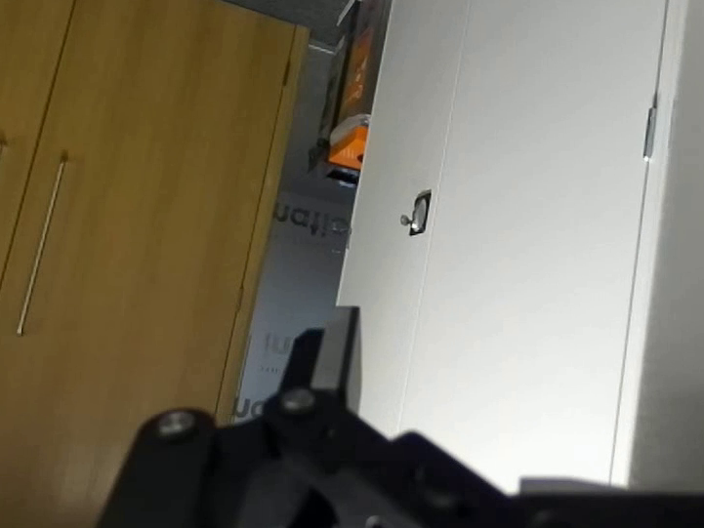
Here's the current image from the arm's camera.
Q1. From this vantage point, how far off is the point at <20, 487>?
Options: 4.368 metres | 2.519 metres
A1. 2.519 metres

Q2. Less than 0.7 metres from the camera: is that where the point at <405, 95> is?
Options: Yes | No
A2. No

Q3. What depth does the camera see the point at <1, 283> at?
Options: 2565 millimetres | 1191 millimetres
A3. 2565 millimetres

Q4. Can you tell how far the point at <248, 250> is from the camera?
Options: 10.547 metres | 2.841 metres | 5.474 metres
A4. 2.841 metres

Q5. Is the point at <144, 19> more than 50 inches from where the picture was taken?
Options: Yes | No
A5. Yes

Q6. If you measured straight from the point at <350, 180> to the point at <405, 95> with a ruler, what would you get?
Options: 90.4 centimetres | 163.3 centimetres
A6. 90.4 centimetres

